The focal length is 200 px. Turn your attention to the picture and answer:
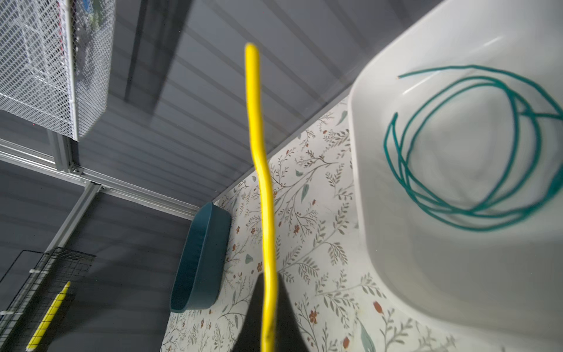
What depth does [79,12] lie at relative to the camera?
0.206 metres

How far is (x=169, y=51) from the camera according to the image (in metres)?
0.352

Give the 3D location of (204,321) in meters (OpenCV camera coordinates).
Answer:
(-0.152, 0.321, 0.451)

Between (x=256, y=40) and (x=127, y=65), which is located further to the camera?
(x=127, y=65)

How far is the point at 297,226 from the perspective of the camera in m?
0.324

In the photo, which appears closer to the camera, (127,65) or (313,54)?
(313,54)

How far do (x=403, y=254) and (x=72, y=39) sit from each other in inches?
15.50

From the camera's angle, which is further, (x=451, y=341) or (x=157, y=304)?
(x=157, y=304)

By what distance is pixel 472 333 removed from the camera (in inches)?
3.86

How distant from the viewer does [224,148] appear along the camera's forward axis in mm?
556

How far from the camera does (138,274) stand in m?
0.689

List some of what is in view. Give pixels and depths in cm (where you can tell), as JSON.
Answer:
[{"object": "white tray", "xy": [395, 243], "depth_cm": 17.4}, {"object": "green cable", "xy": [457, 146]}]

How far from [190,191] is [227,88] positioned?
489 mm

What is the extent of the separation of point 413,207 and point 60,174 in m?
0.954

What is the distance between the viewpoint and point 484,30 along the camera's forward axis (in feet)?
0.597

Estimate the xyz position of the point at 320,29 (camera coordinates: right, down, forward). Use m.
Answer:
(0.078, -0.210, 0.310)

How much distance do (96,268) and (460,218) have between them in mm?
889

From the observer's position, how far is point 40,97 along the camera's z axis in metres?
0.282
